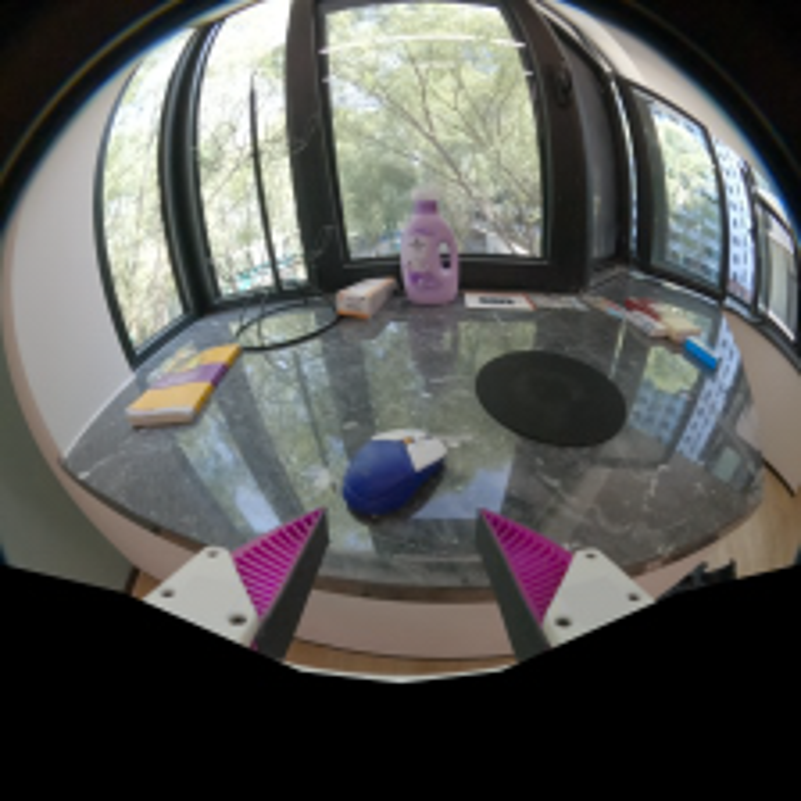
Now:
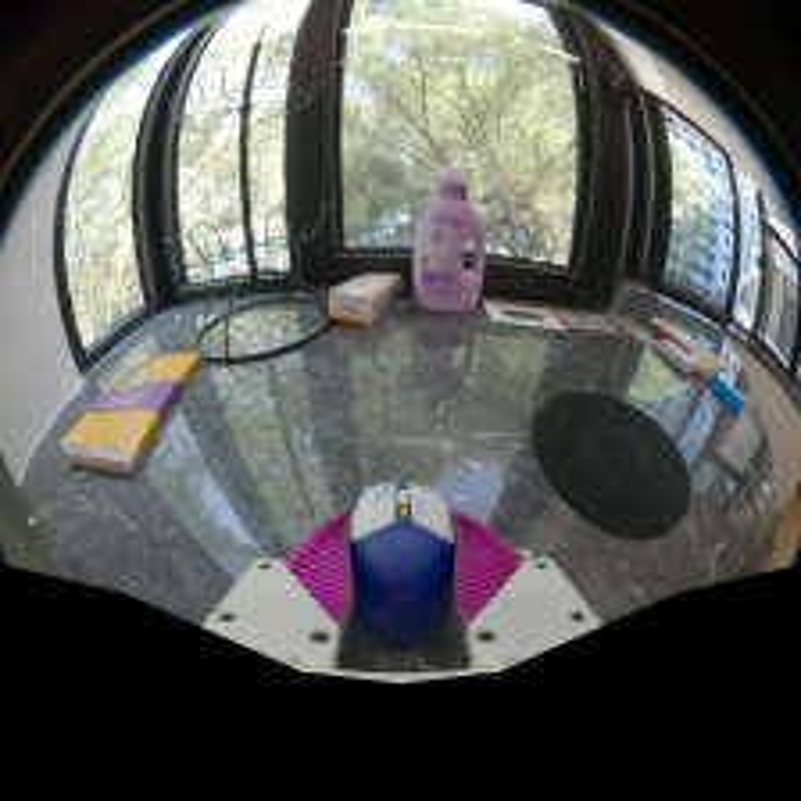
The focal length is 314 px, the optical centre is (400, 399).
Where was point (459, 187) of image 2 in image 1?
[431, 204]
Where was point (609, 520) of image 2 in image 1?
[529, 430]
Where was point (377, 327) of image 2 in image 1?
[376, 318]
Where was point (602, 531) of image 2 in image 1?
[522, 437]
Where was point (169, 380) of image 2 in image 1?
[218, 362]
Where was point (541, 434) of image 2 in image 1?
[484, 378]
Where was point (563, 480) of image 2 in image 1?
[494, 405]
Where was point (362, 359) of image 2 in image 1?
[364, 342]
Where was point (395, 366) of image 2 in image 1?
[389, 346]
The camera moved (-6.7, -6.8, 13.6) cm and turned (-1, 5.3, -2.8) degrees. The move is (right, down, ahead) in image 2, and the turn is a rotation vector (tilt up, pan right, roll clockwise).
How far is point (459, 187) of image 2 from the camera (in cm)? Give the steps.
Match in image 1: (431, 204)
Lens distortion: too large to triangulate
Depth: about 42.6 cm
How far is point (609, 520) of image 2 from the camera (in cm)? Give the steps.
Match in image 1: (529, 430)
Lens distortion: too large to triangulate
Depth: about 20.8 cm
